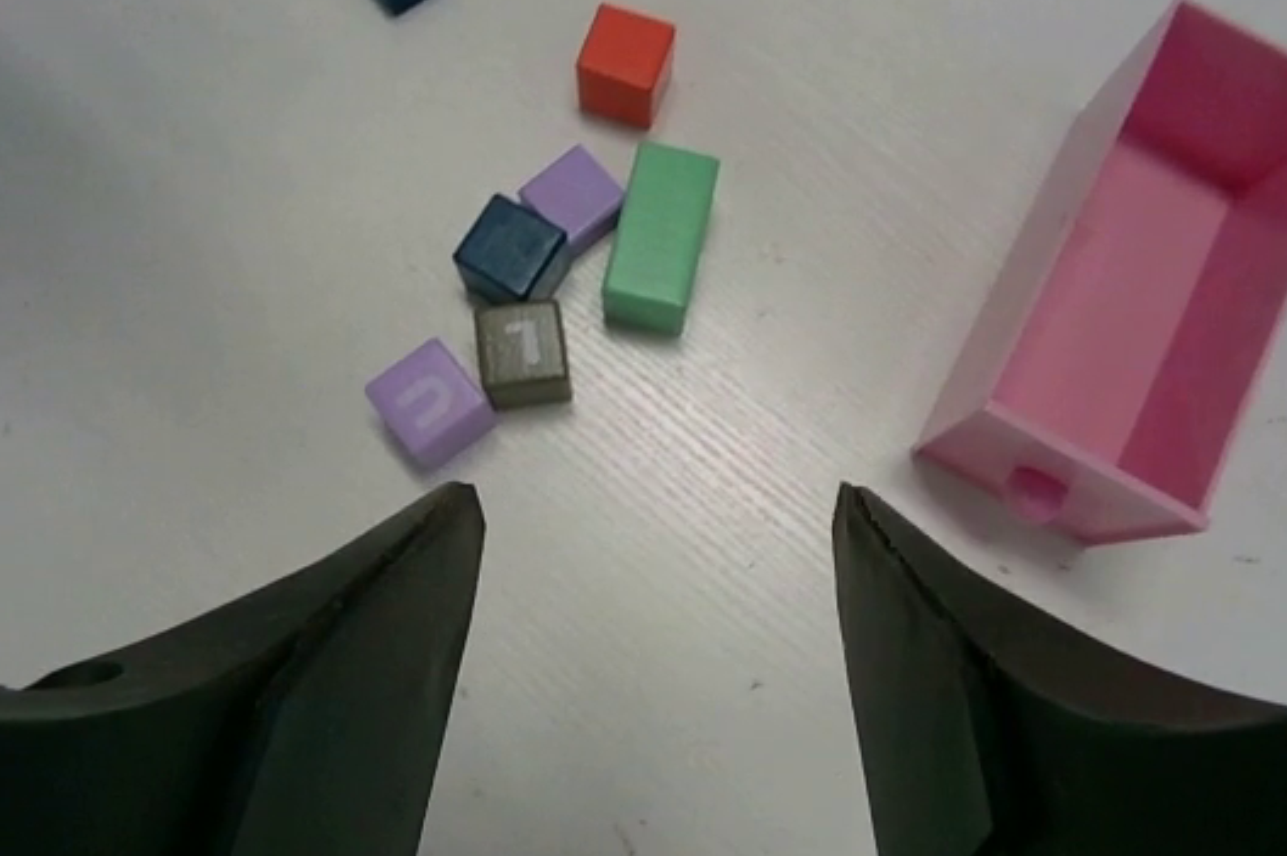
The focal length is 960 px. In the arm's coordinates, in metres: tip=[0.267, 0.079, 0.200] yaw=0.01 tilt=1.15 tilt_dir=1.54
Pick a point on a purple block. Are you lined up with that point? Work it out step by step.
Purple block: at (429, 400)
Spot straight below the gripper: (637, 589)
Error right in the picture: about -0.069 m
Error up in the picture: about 0.059 m
Picture right, in the arm's axes = (cos(yaw), sin(yaw)) = (cos(0.01), sin(0.01)) = (1.000, 0.010)
Picture up, in the arm's axes = (-sin(yaw), cos(yaw)) = (-0.010, 1.000)
Move = error right * picture right + error up * picture up = -0.069 * (1.000, 0.010) + 0.059 * (-0.010, 1.000) = (-0.070, 0.058) m
Target = tip + move = (0.267, 0.079) + (-0.070, 0.058) = (0.197, 0.137) m
Length of the move = sqrt((-0.070)^2 + 0.058^2) = 0.091 m
Lined up (within 0.02 m)? 0.091 >= 0.02, so no
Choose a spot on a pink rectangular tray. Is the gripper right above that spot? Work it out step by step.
Pink rectangular tray: at (1093, 400)
Spot straight below the gripper: (637, 589)
Error right in the picture: about 0.170 m
Error up in the picture: about 0.071 m
Picture right, in the arm's axes = (cos(yaw), sin(yaw)) = (cos(0.01), sin(0.01)) = (1.000, 0.010)
Picture up, in the arm's axes = (-sin(yaw), cos(yaw)) = (-0.010, 1.000)
Move = error right * picture right + error up * picture up = 0.170 * (1.000, 0.010) + 0.071 * (-0.010, 1.000) = (0.169, 0.073) m
Target = tip + move = (0.267, 0.079) + (0.169, 0.073) = (0.436, 0.152) m
Length of the move = sqrt(0.169^2 + 0.073^2) = 0.184 m
Lined up (within 0.02 m)? 0.184 >= 0.02, so no
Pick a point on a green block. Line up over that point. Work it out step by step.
Green block: at (665, 212)
Spot straight below the gripper: (637, 589)
Error right in the picture: about 0.006 m
Error up in the picture: about 0.127 m
Picture right, in the arm's axes = (cos(yaw), sin(yaw)) = (cos(0.01), sin(0.01)) = (1.000, 0.010)
Picture up, in the arm's axes = (-sin(yaw), cos(yaw)) = (-0.010, 1.000)
Move = error right * picture right + error up * picture up = 0.006 * (1.000, 0.010) + 0.127 * (-0.010, 1.000) = (0.005, 0.127) m
Target = tip + move = (0.267, 0.079) + (0.005, 0.127) = (0.272, 0.206) m
Length of the move = sqrt(0.005^2 + 0.127^2) = 0.127 m
Already lined up (within 0.02 m)? 0.127 >= 0.02, so no
